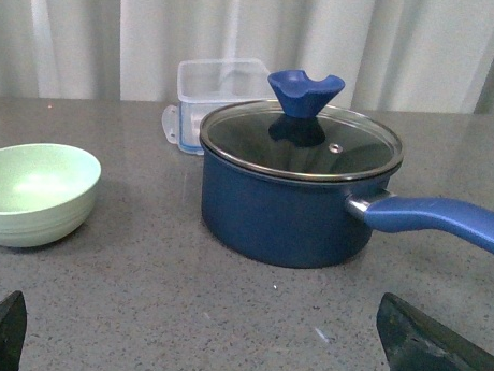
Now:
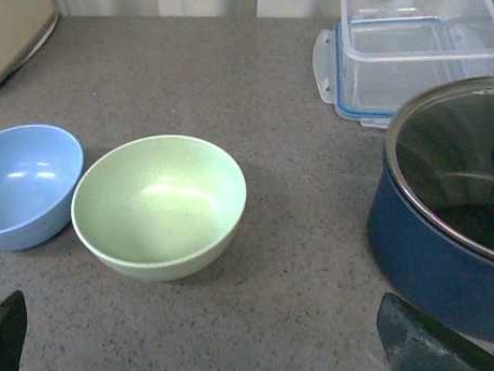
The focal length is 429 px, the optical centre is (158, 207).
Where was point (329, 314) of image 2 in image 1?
[172, 264]
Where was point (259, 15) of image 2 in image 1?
[122, 99]
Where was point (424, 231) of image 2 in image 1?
[227, 172]
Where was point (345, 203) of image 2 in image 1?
[185, 199]
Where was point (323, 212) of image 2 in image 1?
[169, 205]
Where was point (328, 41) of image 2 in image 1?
[173, 111]
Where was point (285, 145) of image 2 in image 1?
[139, 169]
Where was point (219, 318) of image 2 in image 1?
[79, 274]
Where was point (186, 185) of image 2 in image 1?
[54, 187]
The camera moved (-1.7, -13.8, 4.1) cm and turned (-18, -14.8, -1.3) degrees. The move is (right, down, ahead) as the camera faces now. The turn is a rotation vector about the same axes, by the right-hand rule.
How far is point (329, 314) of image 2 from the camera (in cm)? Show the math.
Same point in image 1: (172, 264)
Lens distortion: small
Without the rotation = (172, 264) rotated by (18, 14.8, 1.3) degrees = (288, 128)
Disparity in y = 128 - 314 = -186 px
Pixels from centre = 128 - 207 = -79 px
Depth = (focal length · move down - pixels from centre · move ahead) / disparity = (429 · (-13.8) - (-79) · 4.1) / (-186) = (-5920.2 - (-323.9)) / (-186) = -5596.3 / (-186) = 30.1 cm
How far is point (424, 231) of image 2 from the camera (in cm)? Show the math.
Same point in image 1: (227, 172)
Lens distortion: small
Without the rotation = (227, 172) rotated by (18, 14.8, 1.3) degrees = (363, 21)
Disparity in y = 21 - 231 = -210 px
Pixels from centre = 21 - 207 = -186 px
Depth = (focal length · move down - pixels from centre · move ahead) / disparity = (429 · (-13.8) - (-186) · 4.1) / (-210) = (-5920.2 - (-762.6)) / (-210) = -5157.6 / (-210) = 24.6 cm
